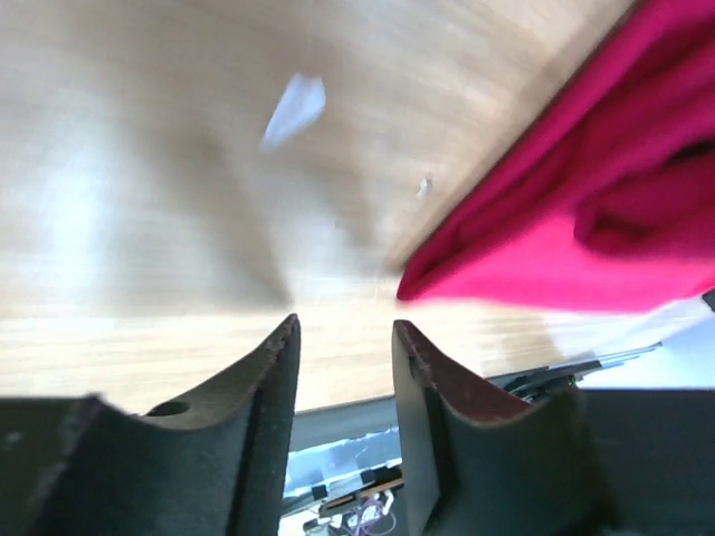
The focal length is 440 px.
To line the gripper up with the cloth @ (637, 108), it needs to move 6.6 centimeters to the right.
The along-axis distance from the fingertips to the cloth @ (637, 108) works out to 0.9 centimeters.
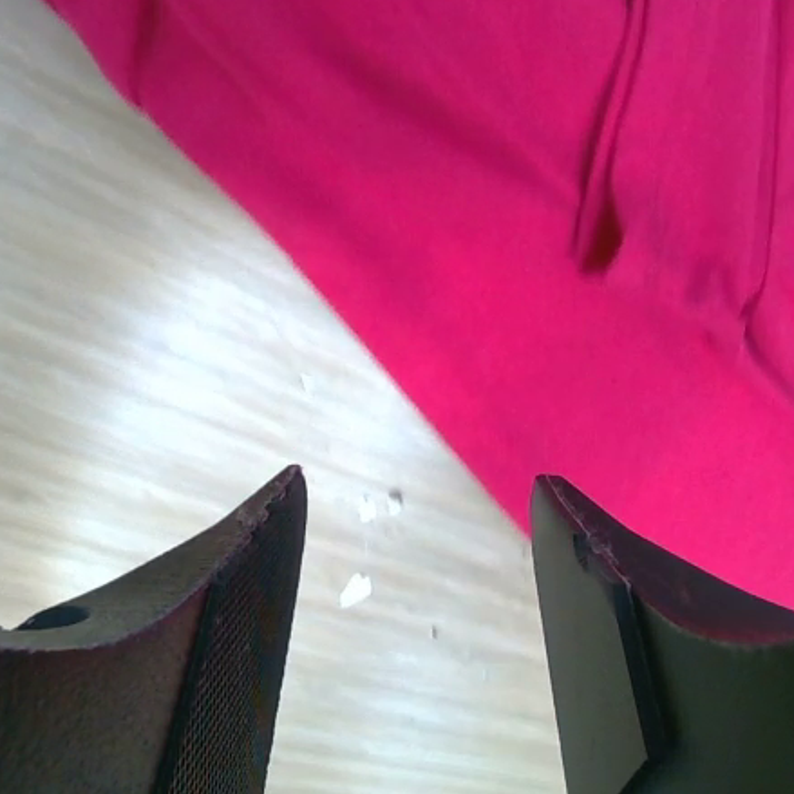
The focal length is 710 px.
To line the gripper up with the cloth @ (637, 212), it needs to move 6.8 centimeters to the right.
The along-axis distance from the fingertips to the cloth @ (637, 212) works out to 10.8 centimeters.
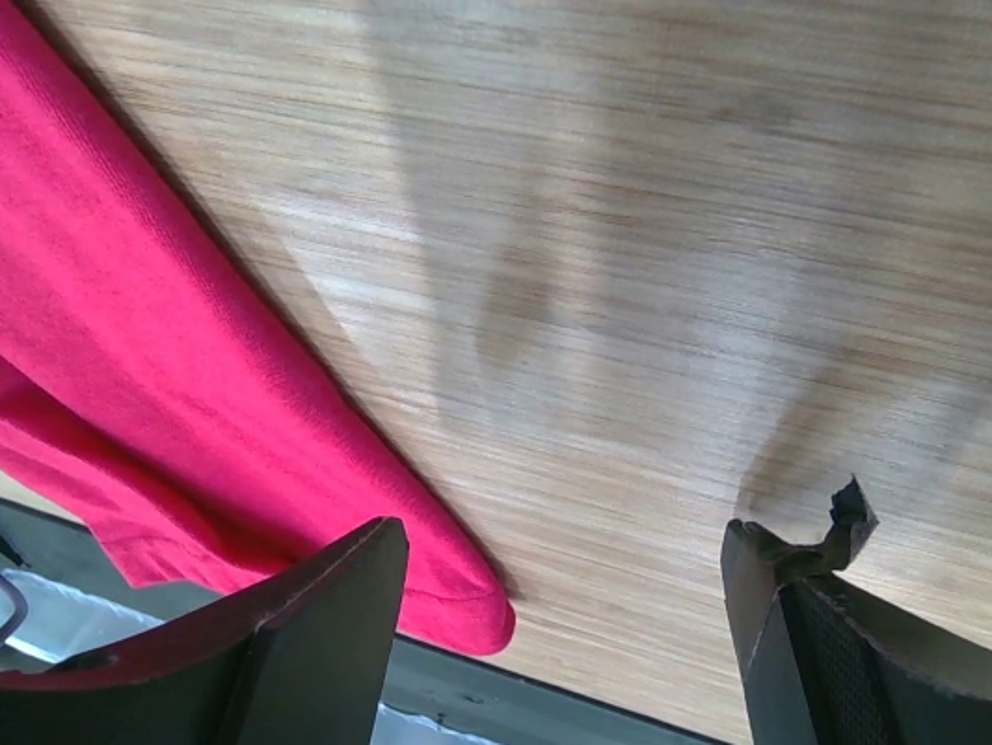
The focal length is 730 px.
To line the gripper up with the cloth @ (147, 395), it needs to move 11.0 centimeters to the left.
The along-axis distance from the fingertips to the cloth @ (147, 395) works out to 5.0 centimeters.
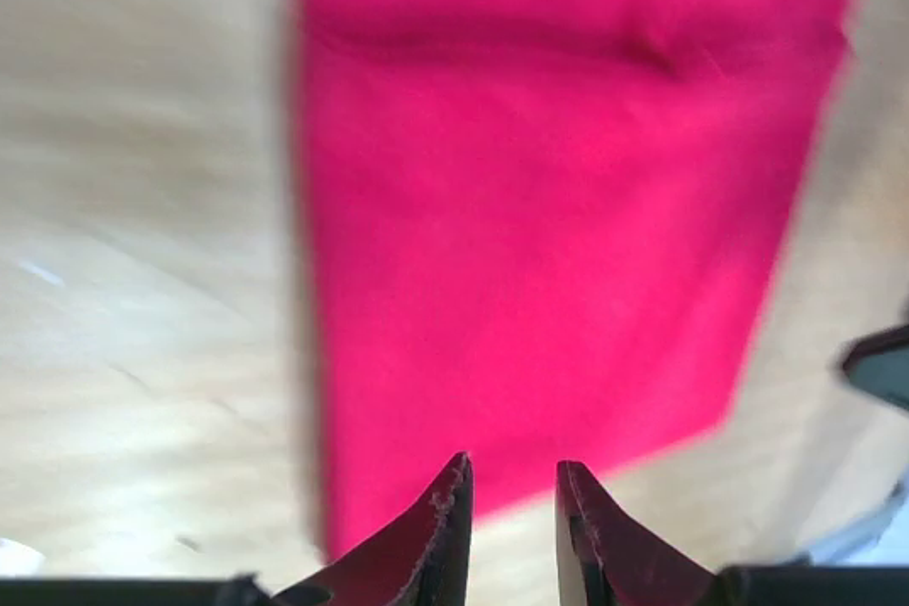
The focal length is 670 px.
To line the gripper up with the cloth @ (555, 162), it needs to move 1.1 centimeters to the right.
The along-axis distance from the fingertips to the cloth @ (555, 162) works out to 10.3 centimeters.
